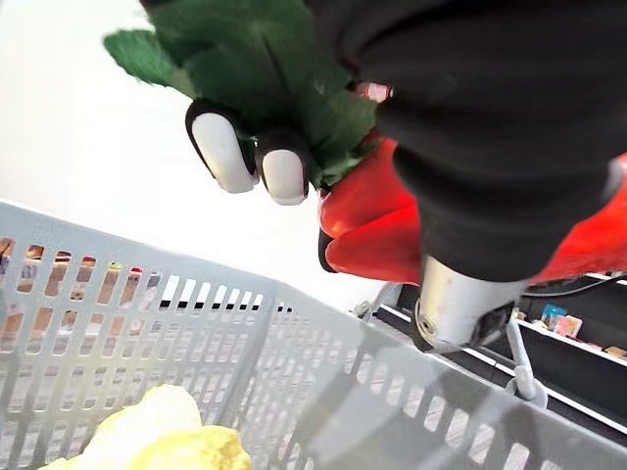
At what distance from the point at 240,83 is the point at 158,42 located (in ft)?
0.081

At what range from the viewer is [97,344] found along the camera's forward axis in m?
0.216

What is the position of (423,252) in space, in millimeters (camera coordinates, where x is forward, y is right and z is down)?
(83, 29, 2)

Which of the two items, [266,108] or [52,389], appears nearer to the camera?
[266,108]

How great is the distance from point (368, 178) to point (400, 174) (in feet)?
0.118

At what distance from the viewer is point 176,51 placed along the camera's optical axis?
8.8 centimetres

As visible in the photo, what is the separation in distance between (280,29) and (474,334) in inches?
4.05

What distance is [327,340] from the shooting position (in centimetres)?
24.5

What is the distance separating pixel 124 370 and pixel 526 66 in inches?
11.31

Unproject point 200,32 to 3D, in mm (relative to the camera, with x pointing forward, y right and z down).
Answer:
(81, -33, -58)

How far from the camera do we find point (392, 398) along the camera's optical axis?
0.193 meters

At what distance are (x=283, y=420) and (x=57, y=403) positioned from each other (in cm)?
16.2

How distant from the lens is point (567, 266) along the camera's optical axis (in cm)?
8.2

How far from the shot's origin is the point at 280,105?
10.0 cm

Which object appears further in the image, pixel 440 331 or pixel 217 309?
pixel 217 309

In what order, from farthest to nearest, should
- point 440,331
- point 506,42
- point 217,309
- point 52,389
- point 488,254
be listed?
point 217,309 → point 52,389 → point 440,331 → point 488,254 → point 506,42

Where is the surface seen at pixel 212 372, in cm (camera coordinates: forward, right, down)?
(27.6, -10.2, 11.9)

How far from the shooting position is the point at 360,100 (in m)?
0.096

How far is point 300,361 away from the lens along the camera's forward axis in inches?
10.14

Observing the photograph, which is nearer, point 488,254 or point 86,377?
point 488,254

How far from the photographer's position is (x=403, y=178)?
0.069m

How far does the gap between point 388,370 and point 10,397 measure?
24.6 centimetres

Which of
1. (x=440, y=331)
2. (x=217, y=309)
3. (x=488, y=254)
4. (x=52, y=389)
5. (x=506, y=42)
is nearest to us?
(x=506, y=42)
